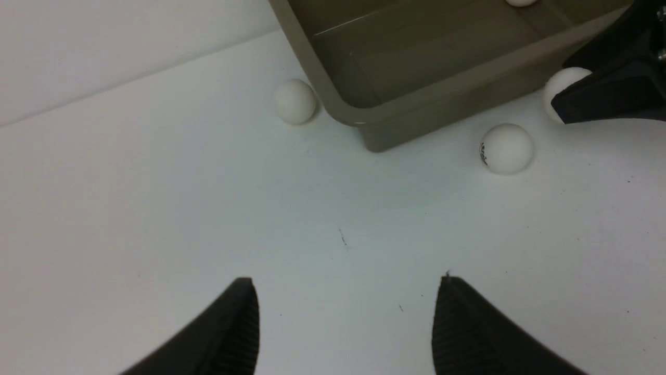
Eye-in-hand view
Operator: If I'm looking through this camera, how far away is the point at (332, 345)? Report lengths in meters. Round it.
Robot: 0.34 meters
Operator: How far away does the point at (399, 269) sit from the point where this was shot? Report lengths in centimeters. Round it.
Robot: 37 centimeters
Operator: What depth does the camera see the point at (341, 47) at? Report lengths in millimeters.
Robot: 490 millimeters
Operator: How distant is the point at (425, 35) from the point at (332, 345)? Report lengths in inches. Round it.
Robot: 13 inches
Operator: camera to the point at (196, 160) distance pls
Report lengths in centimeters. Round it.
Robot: 44 centimeters
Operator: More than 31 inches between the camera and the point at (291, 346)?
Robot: no
